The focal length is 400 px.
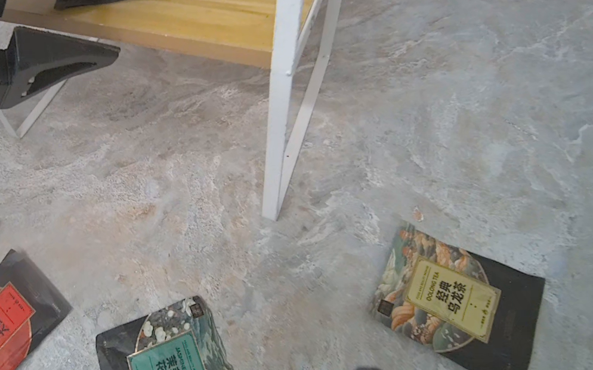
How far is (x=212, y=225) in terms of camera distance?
34.4 cm

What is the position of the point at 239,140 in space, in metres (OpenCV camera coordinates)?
(-0.057, -0.040, 0.394)

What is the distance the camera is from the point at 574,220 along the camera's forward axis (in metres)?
0.375

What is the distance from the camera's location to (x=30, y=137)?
1.247ft

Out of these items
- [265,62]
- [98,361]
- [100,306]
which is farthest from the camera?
[100,306]

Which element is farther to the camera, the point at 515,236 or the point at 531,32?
the point at 531,32

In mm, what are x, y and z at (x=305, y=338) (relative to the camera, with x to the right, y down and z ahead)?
(2, 100, 305)

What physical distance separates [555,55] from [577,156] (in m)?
0.119

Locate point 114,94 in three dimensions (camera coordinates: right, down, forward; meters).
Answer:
(-0.206, -0.096, 0.420)

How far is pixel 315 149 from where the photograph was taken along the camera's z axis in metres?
0.394

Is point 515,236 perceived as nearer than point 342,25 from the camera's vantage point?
Yes

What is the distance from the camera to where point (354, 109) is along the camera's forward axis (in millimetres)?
423

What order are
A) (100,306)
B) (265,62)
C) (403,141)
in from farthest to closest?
(403,141), (100,306), (265,62)

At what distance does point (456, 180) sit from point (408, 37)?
0.175 metres

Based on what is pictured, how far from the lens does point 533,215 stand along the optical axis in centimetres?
37.4

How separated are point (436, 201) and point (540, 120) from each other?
12.7 cm

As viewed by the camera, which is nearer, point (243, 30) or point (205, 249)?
point (243, 30)

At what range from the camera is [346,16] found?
50.4cm

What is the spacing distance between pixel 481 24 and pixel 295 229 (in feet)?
1.024

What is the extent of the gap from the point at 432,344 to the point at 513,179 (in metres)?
0.152

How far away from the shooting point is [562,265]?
0.354 m

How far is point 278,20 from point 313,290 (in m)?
0.197

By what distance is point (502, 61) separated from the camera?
468 mm
